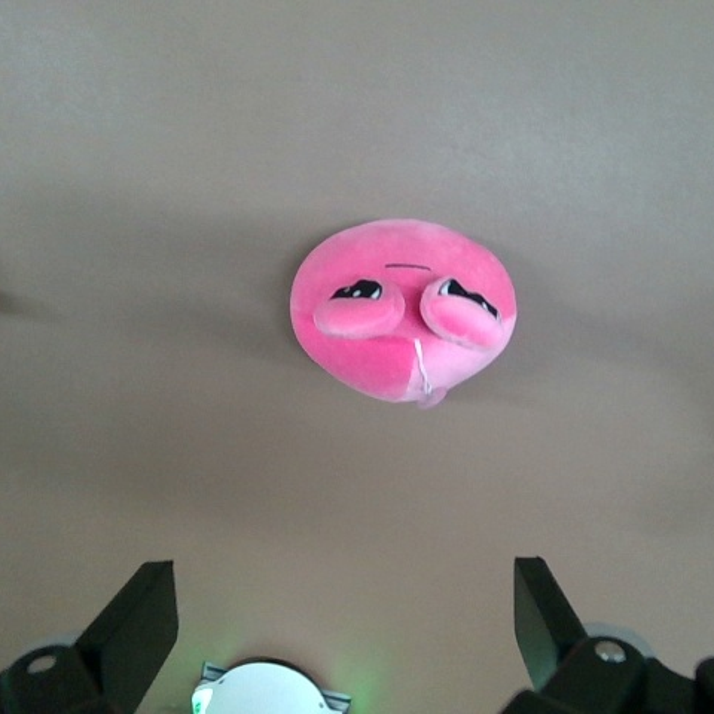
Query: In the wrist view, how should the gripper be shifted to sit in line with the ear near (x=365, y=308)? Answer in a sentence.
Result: Before approaching the ear near (x=365, y=308), the arm must first move 0.001 m right and 0.068 m up.
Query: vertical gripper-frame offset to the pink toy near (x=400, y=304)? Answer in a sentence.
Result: The up/down move of the end effector in its own frame that lines it up with the pink toy near (x=400, y=304) is 0.070 m up.
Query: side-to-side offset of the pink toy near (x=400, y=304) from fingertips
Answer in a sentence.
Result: The side-to-side move that centers the gripper on the pink toy near (x=400, y=304) is 0.025 m right.
